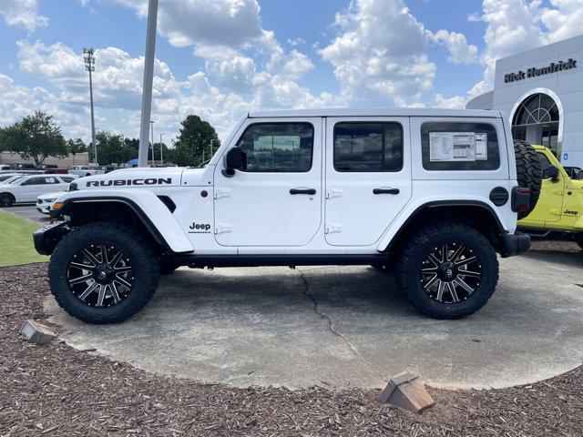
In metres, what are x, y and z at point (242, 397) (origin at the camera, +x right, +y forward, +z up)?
(-0.32, 2.95, -1.19)

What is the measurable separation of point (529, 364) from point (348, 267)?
11.2 feet

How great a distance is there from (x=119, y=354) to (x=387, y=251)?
2.61 m

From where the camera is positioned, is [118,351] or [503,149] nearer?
[118,351]

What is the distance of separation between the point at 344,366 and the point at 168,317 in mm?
2016

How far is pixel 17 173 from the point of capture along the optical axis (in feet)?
86.3

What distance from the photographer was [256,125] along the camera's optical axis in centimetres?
437

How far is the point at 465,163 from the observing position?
445 cm

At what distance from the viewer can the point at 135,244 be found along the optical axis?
13.9 ft

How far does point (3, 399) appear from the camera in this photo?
2.90m

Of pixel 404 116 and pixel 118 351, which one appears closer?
pixel 118 351

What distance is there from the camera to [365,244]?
4.40 metres

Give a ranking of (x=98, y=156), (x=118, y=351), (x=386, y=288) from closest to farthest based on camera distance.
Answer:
(x=118, y=351)
(x=386, y=288)
(x=98, y=156)

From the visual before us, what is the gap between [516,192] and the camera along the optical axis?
441 cm

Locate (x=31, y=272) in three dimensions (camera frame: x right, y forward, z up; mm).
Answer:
(-3606, 6168, -751)

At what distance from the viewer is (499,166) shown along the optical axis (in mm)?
4457

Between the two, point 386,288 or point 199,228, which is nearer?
point 199,228

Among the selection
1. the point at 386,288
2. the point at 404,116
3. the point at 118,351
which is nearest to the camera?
the point at 118,351

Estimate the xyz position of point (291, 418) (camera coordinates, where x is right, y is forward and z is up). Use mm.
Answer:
(-3, 2709, -1218)

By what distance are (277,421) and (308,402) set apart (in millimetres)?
280

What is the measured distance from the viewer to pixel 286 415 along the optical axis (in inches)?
108

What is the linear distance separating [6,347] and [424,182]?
399 centimetres

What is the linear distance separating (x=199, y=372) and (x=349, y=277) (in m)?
3.27
